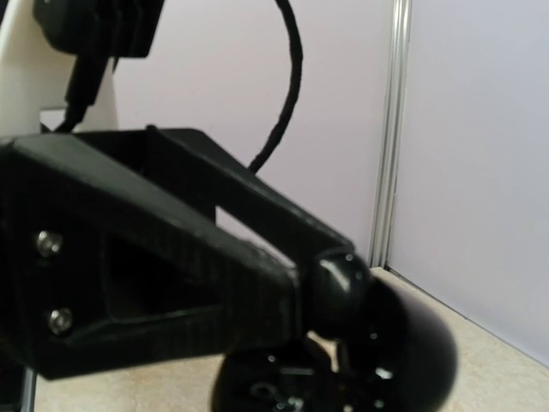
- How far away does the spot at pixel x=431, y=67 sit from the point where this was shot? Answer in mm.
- About 839 mm.
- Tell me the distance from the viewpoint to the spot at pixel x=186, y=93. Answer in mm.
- About 761 mm.
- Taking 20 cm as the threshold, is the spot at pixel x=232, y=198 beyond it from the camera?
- No.
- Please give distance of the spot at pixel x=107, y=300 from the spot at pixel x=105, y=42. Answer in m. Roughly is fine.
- About 0.07 m.
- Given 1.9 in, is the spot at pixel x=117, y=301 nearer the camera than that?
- No.
